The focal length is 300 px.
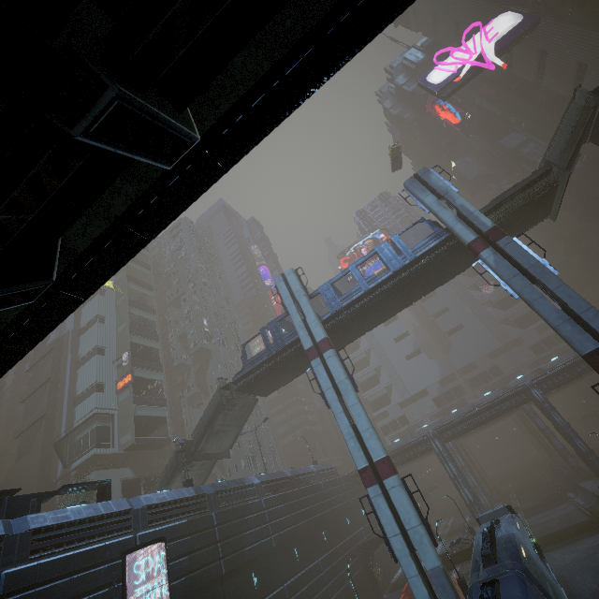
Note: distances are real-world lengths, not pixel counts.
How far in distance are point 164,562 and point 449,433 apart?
3545cm

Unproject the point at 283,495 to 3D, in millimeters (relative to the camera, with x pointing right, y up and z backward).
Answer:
(-1589, -19027, -29062)

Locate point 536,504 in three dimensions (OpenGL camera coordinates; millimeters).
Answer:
(34460, -29702, -43500)

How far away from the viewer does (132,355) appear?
45812 millimetres

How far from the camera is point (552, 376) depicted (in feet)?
119

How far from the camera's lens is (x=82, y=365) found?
45.2 m

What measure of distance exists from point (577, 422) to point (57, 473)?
104 m

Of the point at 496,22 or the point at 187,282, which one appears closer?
the point at 496,22

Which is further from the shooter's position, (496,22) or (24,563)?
(496,22)

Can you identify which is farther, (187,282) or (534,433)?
(187,282)

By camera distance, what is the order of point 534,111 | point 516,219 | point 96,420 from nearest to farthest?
1. point 516,219
2. point 96,420
3. point 534,111

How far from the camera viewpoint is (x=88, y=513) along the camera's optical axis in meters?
16.4

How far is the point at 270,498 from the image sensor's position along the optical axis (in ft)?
90.2

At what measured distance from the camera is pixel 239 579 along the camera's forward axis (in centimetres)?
2069

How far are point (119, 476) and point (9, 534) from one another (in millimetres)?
27388

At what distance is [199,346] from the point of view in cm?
5897

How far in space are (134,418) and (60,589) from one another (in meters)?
29.1

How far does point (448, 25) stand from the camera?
2089 inches

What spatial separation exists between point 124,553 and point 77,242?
65.1ft

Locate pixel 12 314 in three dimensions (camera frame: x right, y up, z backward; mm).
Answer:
(-3491, -177, -3645)

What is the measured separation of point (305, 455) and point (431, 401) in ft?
115

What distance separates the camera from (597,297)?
63719 mm

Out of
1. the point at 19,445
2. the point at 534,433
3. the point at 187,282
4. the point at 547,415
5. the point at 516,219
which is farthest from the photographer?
the point at 187,282
